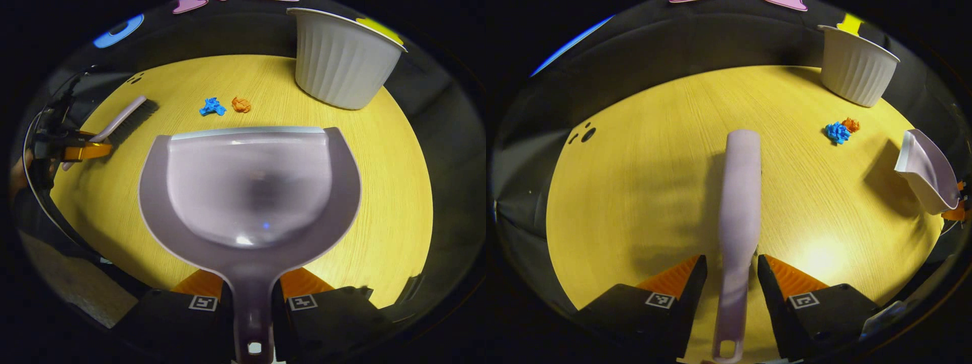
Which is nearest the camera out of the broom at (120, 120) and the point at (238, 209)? The point at (238, 209)
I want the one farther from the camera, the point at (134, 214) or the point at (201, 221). The point at (134, 214)
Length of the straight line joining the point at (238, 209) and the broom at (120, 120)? About 30.6 centimeters
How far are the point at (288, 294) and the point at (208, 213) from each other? About 11.2 centimeters
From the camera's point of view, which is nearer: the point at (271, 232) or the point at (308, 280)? The point at (308, 280)
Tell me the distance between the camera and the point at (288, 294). About 7.2 centimeters
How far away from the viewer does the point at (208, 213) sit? About 15.8 centimeters
